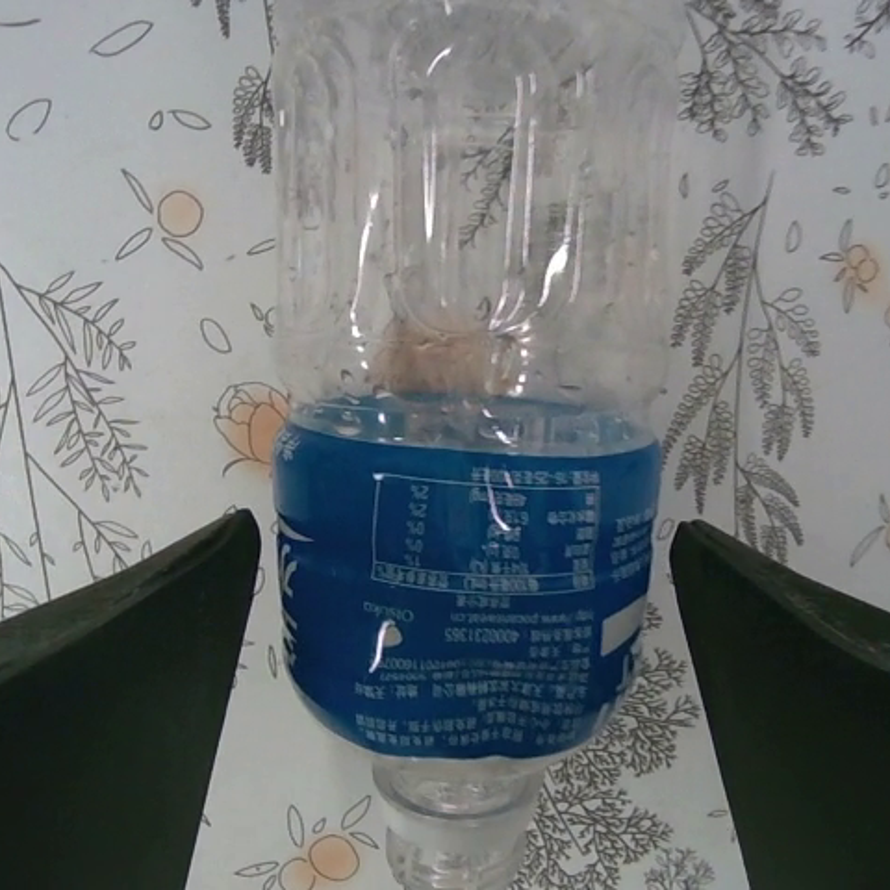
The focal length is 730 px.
How far away from the viewer does the slim bottle at <471, 147> sit? Measured from the camera, the slim bottle at <471, 147> is 6.0 inches away.
